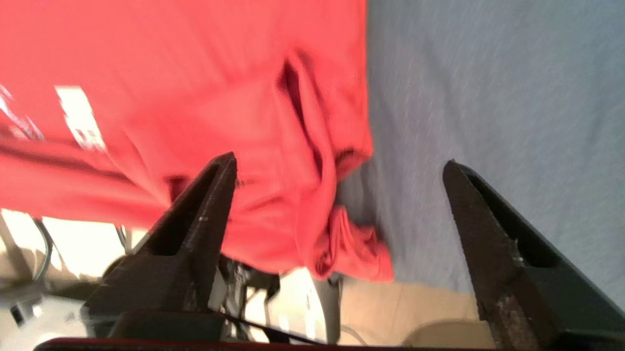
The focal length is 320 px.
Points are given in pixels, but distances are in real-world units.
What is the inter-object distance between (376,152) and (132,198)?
19.1 centimetres

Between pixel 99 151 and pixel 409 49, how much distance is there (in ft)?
0.753

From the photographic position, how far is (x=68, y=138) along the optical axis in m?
0.240

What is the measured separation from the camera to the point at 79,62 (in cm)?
20.6

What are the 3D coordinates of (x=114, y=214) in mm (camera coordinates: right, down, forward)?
(-167, 32, 261)

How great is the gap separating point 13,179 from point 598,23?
1.279 ft

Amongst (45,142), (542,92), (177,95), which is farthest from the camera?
(45,142)

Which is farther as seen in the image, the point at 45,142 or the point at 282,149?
the point at 45,142

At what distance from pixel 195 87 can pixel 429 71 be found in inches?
5.38

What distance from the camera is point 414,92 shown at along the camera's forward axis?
0.556 feet

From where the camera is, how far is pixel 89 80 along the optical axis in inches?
8.31

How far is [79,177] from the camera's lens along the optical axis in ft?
0.776

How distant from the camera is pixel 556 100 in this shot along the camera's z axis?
0.155 metres

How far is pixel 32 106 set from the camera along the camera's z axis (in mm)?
234

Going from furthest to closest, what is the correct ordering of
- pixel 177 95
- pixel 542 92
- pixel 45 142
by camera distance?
pixel 45 142 > pixel 177 95 > pixel 542 92

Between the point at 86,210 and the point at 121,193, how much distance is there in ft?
0.175

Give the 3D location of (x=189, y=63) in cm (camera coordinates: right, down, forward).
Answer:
(-7.4, -6.8, 18.7)

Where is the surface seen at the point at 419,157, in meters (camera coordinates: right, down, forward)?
(0.062, -0.011, 0.185)

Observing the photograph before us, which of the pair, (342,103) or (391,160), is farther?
(391,160)

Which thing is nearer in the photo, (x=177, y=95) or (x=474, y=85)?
(x=474, y=85)

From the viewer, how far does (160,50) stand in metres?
0.188

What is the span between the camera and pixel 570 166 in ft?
0.548

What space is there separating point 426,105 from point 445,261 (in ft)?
0.388
